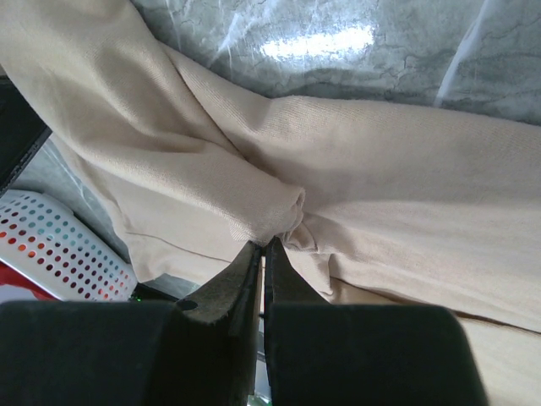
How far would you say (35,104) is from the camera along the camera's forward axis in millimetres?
149

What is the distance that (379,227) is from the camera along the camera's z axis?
0.153 meters

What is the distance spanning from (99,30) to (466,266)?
18.4 centimetres

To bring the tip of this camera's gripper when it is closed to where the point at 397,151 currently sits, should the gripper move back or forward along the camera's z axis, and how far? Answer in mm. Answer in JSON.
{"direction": "back", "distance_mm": 32}

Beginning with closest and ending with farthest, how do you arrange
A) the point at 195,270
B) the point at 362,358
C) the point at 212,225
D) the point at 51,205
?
the point at 362,358, the point at 212,225, the point at 195,270, the point at 51,205

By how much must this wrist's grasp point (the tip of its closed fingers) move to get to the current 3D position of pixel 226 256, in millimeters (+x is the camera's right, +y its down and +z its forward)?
(-37, 28, 129)

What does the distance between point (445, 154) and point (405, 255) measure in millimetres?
67

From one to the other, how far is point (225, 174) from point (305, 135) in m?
0.038

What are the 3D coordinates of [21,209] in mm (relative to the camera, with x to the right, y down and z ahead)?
(-288, 9, 369)

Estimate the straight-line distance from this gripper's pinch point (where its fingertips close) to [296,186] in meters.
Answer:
0.029

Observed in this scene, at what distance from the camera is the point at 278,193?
0.473 ft

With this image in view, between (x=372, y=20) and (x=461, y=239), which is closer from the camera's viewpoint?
(x=372, y=20)

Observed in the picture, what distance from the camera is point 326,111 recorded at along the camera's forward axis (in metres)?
0.116

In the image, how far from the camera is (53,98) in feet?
0.477

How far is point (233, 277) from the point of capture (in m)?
0.095

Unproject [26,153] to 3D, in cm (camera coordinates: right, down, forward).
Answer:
(-13.7, -2.6, 18.0)

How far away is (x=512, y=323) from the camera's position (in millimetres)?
171

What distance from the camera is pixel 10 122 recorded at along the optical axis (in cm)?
17.3

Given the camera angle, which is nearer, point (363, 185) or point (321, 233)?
point (363, 185)

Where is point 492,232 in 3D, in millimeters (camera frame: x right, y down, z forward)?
(84, 12, 128)

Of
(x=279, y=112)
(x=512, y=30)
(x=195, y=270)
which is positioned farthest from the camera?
(x=195, y=270)

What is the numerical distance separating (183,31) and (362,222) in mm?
113

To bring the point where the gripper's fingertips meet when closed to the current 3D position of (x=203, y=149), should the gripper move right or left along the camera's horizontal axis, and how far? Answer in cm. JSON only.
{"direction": "left", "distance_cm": 2.7}

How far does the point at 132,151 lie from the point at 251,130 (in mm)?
53

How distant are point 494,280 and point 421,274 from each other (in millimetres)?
31

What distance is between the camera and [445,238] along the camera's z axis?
14.1cm

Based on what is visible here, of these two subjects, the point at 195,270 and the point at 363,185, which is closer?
the point at 363,185
